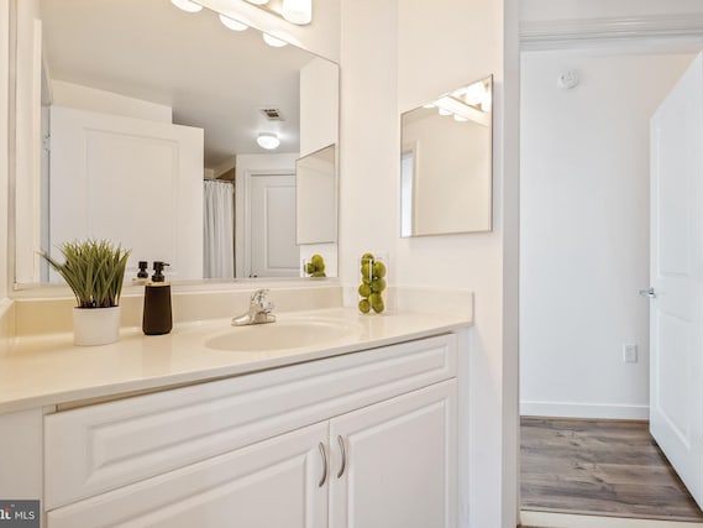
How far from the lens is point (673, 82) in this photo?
8.23ft

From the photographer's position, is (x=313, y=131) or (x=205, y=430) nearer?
(x=205, y=430)

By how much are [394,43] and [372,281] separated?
1.06 m

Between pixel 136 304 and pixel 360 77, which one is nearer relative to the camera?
pixel 136 304

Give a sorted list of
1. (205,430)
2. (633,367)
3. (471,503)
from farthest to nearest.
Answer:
1. (633,367)
2. (471,503)
3. (205,430)

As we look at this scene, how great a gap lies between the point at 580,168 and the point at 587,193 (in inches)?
6.8

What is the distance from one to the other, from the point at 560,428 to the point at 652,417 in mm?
493

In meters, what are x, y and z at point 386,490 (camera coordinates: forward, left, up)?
(1.07, -0.10, -0.63)

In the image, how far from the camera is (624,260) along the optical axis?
252 cm

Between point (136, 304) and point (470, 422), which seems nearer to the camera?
point (136, 304)

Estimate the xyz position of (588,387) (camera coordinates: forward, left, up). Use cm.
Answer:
(256, -159, -83)

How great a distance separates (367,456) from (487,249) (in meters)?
0.80

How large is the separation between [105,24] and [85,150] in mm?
408

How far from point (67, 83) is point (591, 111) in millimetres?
2883

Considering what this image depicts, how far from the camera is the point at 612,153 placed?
253 centimetres

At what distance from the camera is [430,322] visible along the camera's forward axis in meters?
1.34

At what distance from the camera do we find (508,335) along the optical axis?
4.35 ft

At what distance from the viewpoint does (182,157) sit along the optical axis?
4.25 ft

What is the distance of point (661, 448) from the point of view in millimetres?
2069

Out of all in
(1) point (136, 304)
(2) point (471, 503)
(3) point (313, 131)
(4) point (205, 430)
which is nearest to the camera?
(4) point (205, 430)

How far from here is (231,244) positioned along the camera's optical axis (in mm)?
1432

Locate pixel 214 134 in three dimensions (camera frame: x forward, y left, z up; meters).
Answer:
(1.39, 0.50, 0.47)

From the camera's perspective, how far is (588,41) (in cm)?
152
